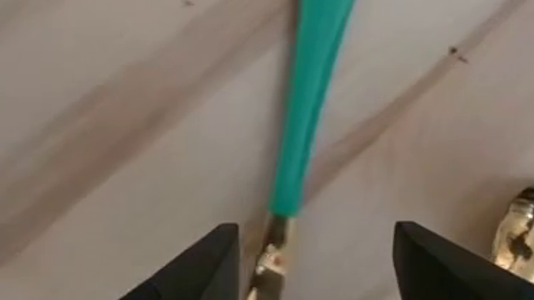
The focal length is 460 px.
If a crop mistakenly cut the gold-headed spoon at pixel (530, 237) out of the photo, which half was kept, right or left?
left

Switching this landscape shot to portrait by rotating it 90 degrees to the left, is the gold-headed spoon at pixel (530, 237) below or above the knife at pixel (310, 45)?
above

